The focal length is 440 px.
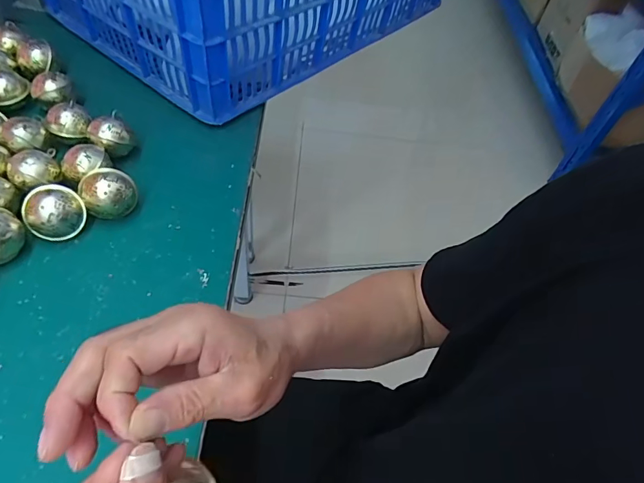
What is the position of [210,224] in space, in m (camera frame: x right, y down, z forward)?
(-0.141, -0.022, 0.560)

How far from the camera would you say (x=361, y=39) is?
38.49 inches

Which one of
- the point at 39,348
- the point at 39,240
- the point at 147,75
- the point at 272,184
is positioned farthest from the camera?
the point at 272,184

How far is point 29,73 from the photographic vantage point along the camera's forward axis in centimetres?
71.8

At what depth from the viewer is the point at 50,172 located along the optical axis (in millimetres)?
547

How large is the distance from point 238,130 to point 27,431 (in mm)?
456

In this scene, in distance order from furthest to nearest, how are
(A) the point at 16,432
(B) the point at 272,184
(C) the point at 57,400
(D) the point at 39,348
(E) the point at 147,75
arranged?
(B) the point at 272,184 > (E) the point at 147,75 > (D) the point at 39,348 > (A) the point at 16,432 > (C) the point at 57,400

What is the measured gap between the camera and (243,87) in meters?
0.715

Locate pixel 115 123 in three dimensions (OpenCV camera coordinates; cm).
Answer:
(-27.5, -15.7, 59.0)

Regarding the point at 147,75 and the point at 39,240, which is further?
the point at 147,75

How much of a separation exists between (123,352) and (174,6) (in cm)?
52.0

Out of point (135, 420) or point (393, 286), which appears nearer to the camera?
point (135, 420)

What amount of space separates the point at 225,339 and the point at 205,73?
0.466 meters

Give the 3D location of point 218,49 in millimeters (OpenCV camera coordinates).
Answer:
(-137, -255, 588)

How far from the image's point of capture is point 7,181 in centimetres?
52.7

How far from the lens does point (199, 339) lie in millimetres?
249

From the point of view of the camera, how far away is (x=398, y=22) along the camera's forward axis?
1.108 m

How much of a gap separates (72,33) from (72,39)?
1.6 cm

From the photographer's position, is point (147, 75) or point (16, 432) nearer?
point (16, 432)

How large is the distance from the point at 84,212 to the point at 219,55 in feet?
0.885

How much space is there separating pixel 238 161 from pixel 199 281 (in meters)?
0.200

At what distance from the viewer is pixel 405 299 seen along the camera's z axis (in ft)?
1.439

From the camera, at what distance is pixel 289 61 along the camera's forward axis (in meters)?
0.750
